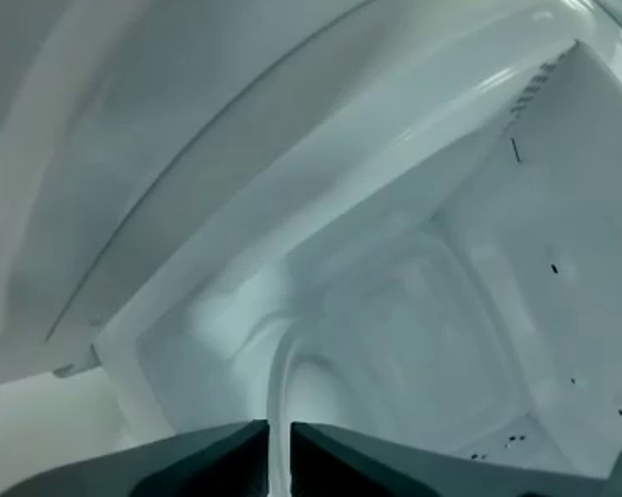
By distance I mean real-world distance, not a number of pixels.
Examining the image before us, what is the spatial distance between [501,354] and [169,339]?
0.34m

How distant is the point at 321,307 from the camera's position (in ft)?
0.97

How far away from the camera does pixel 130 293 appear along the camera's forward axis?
0.06m

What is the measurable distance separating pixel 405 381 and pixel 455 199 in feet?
0.72

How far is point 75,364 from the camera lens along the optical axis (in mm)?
70

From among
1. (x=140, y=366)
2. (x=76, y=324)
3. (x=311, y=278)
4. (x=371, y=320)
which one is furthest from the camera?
(x=371, y=320)

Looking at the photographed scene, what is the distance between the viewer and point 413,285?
298 mm

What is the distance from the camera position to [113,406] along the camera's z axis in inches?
3.14

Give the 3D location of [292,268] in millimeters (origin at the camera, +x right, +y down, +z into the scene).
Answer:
(-15, 16, 211)

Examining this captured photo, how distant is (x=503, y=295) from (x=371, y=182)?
25.0 centimetres

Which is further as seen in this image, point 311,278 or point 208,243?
point 311,278

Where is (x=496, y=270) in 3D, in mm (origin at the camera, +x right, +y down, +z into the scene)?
(183, 14, 228)

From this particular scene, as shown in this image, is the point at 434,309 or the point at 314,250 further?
the point at 434,309

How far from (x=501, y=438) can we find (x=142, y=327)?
0.39m

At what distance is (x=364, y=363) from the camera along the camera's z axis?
0.990 feet

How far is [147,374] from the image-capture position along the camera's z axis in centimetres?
7.2

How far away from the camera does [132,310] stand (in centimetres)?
6.9

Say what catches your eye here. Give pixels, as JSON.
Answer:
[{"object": "cavity walls", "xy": [533, 299]}]
